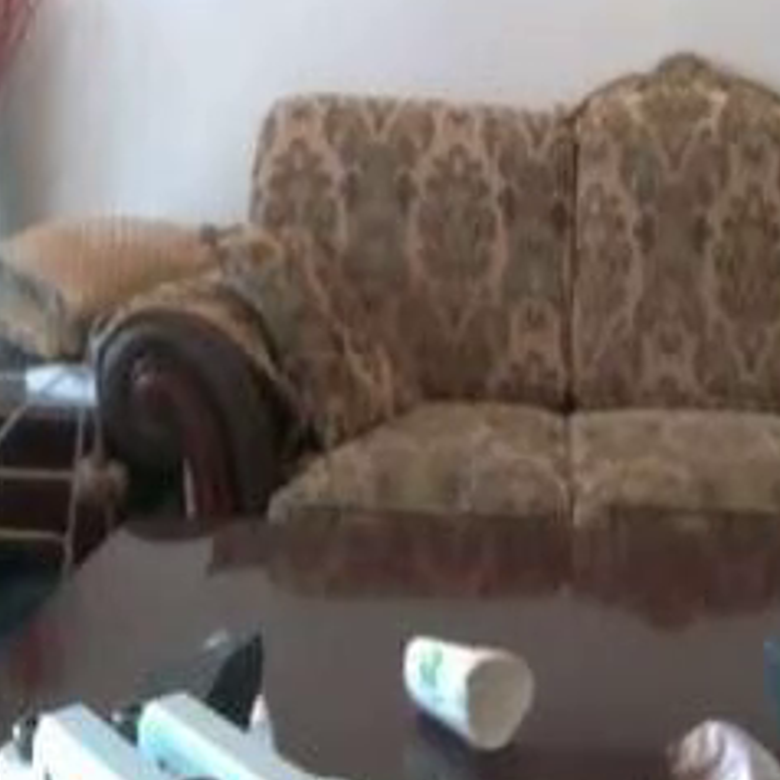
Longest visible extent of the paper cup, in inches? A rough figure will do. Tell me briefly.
Somewhere around 5 inches.
